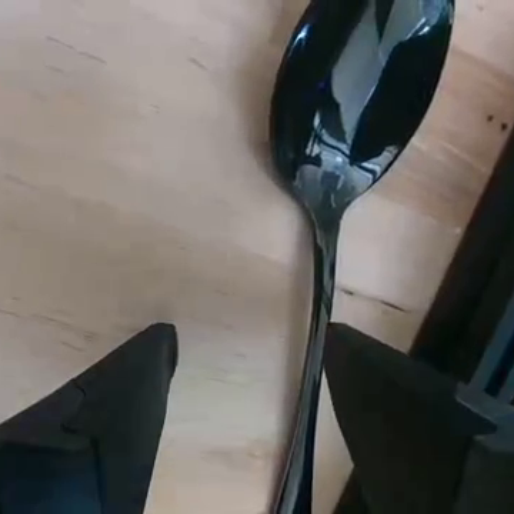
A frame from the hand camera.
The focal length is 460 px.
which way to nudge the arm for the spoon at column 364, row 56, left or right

right

